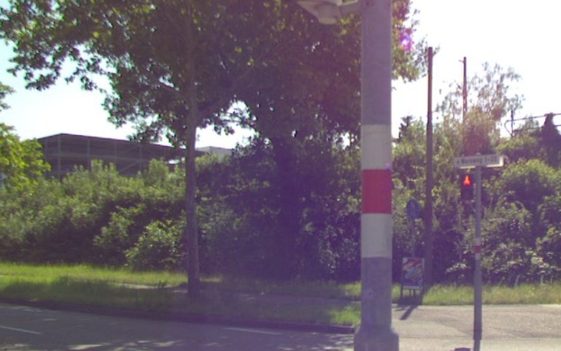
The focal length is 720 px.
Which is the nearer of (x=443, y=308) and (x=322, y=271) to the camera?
(x=443, y=308)

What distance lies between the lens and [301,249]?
30427 millimetres

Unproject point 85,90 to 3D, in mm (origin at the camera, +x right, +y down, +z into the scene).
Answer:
(-5508, -2315, 21616)

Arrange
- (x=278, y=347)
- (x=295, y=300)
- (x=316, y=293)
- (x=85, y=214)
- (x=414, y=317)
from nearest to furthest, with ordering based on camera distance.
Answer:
(x=278, y=347)
(x=414, y=317)
(x=295, y=300)
(x=316, y=293)
(x=85, y=214)

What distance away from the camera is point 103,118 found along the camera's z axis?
32.3 m

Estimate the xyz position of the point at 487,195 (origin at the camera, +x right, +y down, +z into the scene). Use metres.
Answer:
(8.28, 0.77, 27.93)

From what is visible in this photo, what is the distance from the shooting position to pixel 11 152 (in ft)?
112

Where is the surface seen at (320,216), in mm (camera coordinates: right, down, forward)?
(1794, 1784, 31750)

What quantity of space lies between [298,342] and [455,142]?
72.4 ft

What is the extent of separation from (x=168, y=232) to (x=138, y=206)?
997 cm

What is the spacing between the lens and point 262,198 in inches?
1216

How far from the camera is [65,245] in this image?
4723cm

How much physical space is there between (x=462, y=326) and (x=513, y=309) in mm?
3238

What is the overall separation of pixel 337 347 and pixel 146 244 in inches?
1226

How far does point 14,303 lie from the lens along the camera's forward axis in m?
22.2

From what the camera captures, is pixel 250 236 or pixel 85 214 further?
pixel 85 214

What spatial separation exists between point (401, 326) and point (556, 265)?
1058 centimetres

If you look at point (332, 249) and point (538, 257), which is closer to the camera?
point (538, 257)

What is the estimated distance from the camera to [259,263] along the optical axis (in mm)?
32529

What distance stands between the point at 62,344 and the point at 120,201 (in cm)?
3528

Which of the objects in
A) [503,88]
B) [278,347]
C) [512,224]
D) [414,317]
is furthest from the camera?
[503,88]

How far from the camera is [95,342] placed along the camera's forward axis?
13.4 metres

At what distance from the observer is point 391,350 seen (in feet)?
41.3
